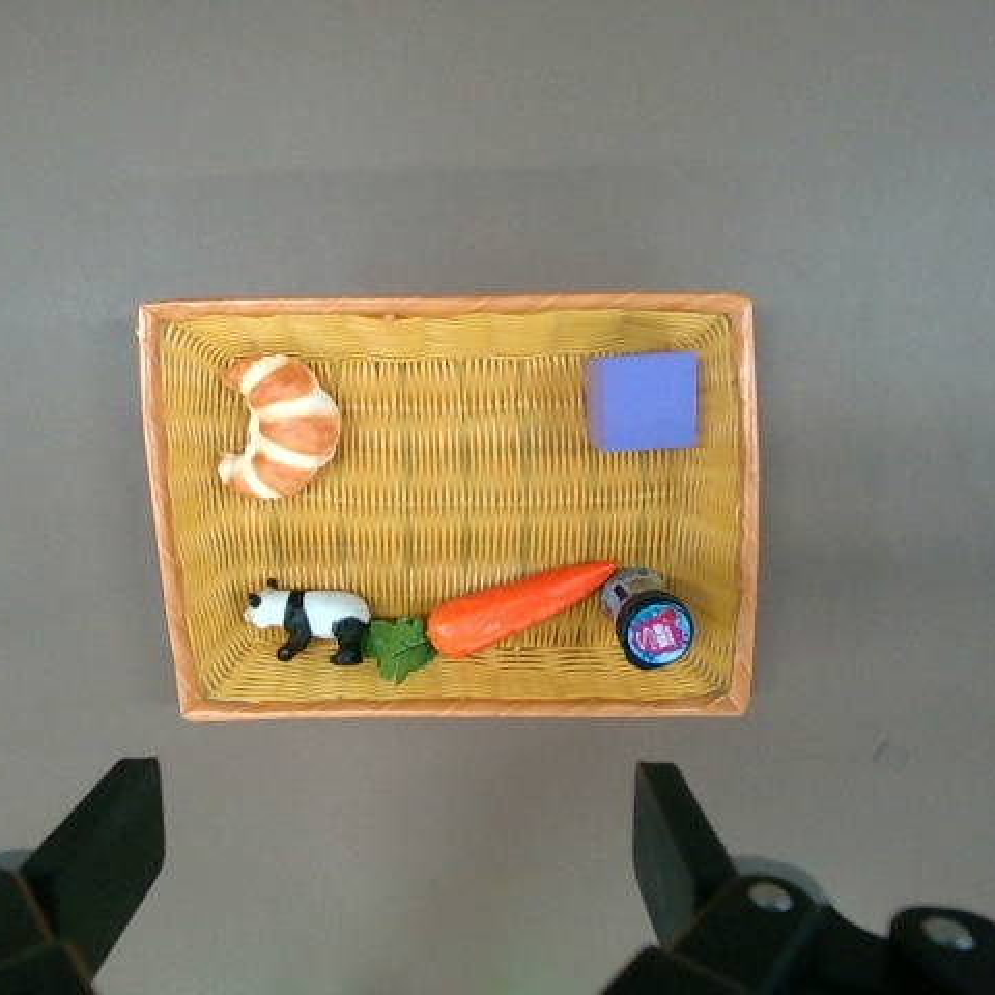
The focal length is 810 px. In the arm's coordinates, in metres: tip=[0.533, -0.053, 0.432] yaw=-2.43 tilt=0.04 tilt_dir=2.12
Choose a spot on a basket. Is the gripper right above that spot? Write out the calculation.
Basket: pixel (467, 481)
Spot straight below the gripper: (438, 516)
Gap right in the image: about 0.022 m
Gap up in the image: about 0.025 m
Image right, in the arm's axes = (cos(yaw), sin(yaw)) = (cos(-2.43), sin(-2.43)) = (-0.757, -0.653)
Image up, in the arm's axes = (-sin(yaw), cos(yaw)) = (0.653, -0.757)
Move = gap right * image right + gap up * image up = 0.022 * (-0.757, -0.653) + 0.025 * (0.653, -0.757) = (0.000, -0.033) m
Target = tip + move = (0.533, -0.053) + (0.000, -0.033) = (0.533, -0.086) m
Distance to move = sqrt(0.000^2 + (-0.033)^2) = 0.033 m
Lined up (within 0.02 m)? 0.033 >= 0.02, so no
